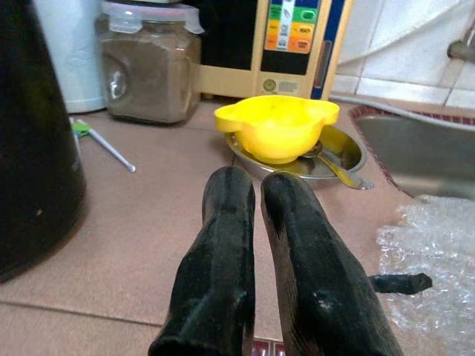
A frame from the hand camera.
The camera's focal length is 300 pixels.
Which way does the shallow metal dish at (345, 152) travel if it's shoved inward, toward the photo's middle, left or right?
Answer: left
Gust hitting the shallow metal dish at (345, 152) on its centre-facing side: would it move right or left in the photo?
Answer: right
